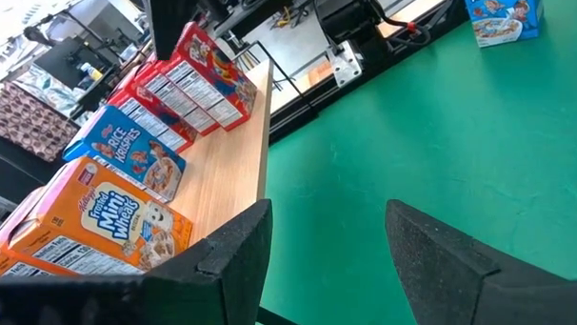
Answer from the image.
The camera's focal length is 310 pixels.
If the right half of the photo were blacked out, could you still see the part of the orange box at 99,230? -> yes
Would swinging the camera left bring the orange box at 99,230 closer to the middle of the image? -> yes
